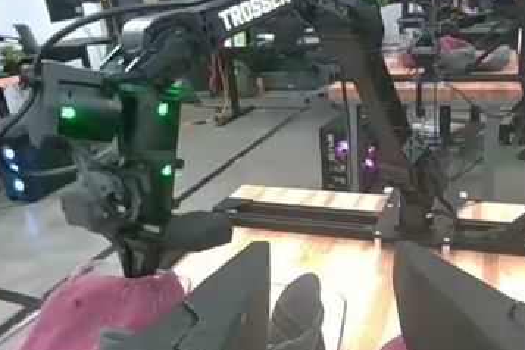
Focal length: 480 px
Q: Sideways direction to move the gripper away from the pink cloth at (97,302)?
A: right
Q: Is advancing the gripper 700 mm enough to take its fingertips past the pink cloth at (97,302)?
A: yes
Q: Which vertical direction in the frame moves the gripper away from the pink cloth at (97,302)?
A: up
